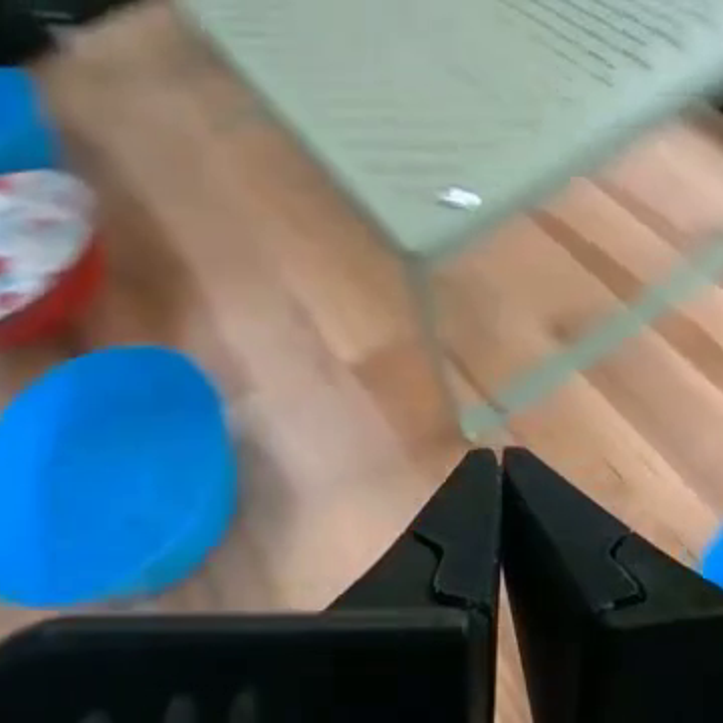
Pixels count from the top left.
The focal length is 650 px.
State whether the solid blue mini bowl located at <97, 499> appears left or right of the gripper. left
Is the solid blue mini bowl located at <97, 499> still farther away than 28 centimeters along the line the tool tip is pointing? no
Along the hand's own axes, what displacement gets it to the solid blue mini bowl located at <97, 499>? 17.6 centimeters to the left, 11.6 centimeters down and 17.2 centimeters forward
